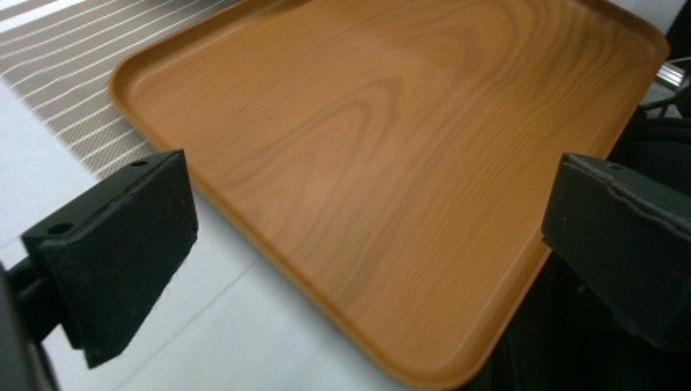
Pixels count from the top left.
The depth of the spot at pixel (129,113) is 0.208 meters.
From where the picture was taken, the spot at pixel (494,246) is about 0.199 meters away.
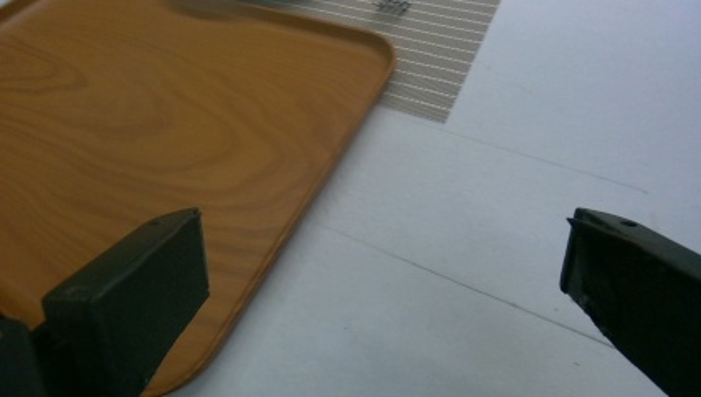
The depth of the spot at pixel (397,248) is 0.192 meters.
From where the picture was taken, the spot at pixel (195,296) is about 0.085 meters away.
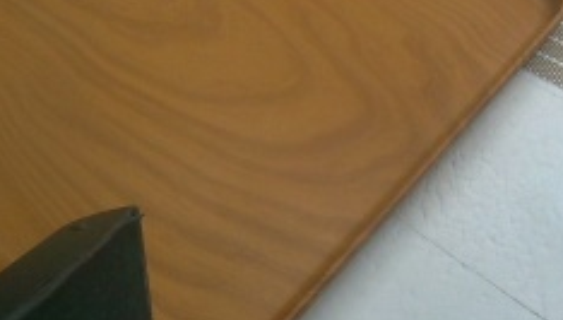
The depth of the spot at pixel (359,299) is 0.179 meters.
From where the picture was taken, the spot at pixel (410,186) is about 0.193 meters away.
